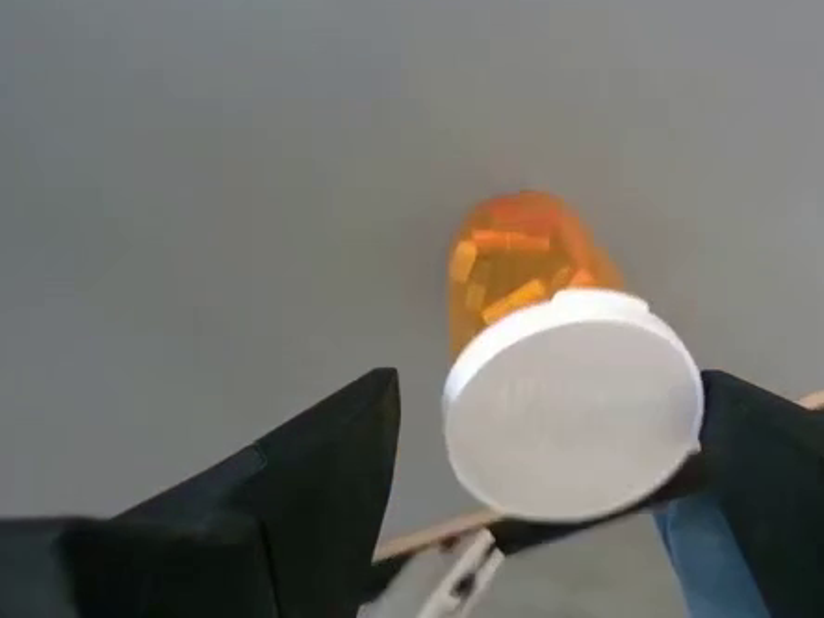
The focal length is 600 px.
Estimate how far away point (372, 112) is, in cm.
13.3
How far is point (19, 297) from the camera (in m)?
0.146
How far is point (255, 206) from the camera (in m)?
0.141
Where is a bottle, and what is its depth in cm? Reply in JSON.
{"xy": [574, 392], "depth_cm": 10.1}
